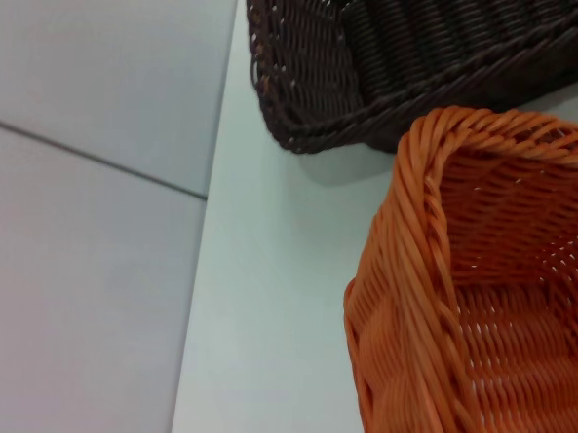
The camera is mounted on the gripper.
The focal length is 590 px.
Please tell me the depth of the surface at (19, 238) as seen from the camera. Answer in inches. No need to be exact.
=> 16 inches
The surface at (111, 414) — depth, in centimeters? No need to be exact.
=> 45 centimeters
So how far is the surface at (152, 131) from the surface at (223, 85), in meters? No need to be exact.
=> 0.10 meters
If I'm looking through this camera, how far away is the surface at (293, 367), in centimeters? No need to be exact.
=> 43 centimeters
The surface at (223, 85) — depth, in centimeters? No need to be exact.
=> 58 centimeters
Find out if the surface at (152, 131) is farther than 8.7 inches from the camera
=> yes
